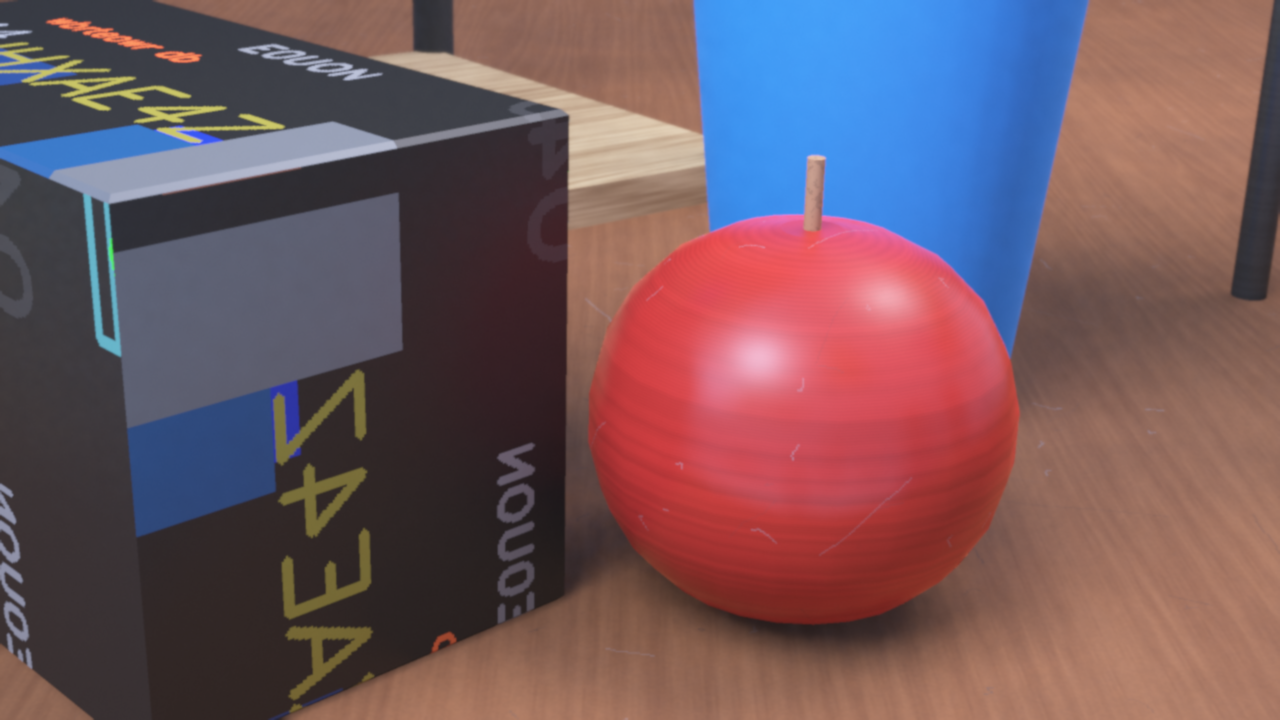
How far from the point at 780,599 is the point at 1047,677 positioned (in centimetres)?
4.0

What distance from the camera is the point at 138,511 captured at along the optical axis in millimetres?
210

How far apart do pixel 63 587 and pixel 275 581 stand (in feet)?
0.090

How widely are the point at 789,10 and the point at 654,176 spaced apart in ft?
0.540

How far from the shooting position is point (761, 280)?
0.785 ft

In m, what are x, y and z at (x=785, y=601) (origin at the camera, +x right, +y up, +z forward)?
(0.020, -0.033, 0.243)

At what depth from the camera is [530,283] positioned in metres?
0.244

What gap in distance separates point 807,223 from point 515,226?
0.041m

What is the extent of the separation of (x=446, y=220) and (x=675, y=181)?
0.234 m

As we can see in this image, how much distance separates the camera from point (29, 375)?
22.2 centimetres

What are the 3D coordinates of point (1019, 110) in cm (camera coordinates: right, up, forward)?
(6.3, 4.2, 30.1)

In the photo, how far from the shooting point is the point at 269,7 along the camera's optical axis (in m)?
0.722

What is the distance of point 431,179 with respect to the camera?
22.7 cm

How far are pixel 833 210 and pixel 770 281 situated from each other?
6.9 centimetres

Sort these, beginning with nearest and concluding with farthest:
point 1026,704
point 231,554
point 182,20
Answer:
point 231,554 → point 1026,704 → point 182,20

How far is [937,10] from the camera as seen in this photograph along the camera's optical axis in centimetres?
28.7

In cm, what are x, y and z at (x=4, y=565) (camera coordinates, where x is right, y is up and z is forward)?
(-8.5, -2.8, 24.2)

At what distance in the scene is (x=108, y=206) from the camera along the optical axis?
0.197m

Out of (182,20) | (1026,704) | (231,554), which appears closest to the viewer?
(231,554)

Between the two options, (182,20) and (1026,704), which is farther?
(182,20)

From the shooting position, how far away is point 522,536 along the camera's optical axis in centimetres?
25.7
